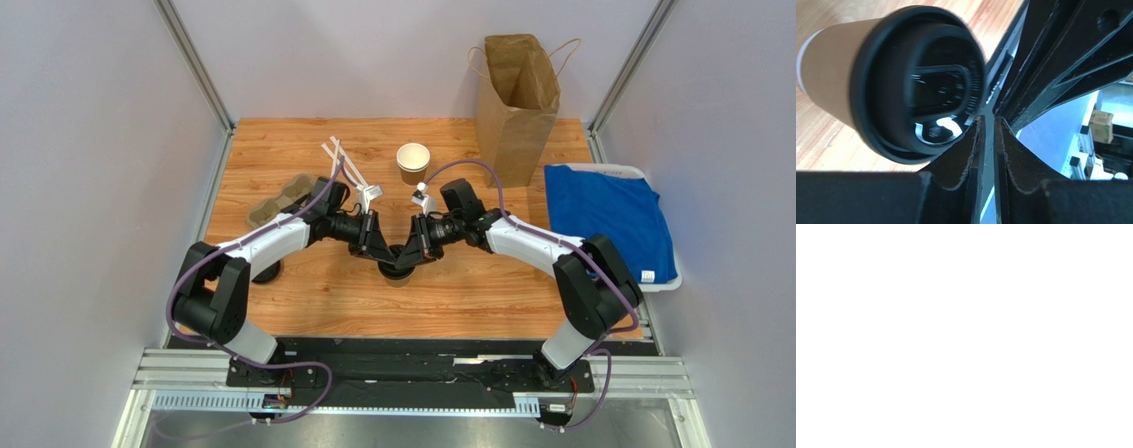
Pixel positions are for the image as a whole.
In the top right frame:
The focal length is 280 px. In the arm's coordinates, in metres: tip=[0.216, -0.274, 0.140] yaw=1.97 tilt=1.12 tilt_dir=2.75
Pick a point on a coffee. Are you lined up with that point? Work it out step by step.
Coffee: pixel (915, 83)
Going straight down, the gripper lands at: (957, 117)
Gap right in the picture: about -0.029 m
Gap up in the picture: about 0.023 m
Picture right, in the arm's axes = (cos(yaw), sin(yaw)) = (cos(1.97), sin(1.97)) = (-0.389, 0.921)
Picture up, in the arm's axes = (-sin(yaw), cos(yaw)) = (-0.921, -0.389)
Move = gap right * picture right + gap up * picture up = -0.029 * (-0.389, 0.921) + 0.023 * (-0.921, -0.389) = (-0.010, -0.036) m
Target = tip + move = (0.216, -0.274) + (-0.010, -0.036) = (0.206, -0.310) m
Length of the move = sqrt((-0.010)^2 + (-0.036)^2) = 0.037 m
Lined up (within 0.02 m)? 0.037 >= 0.02, so no
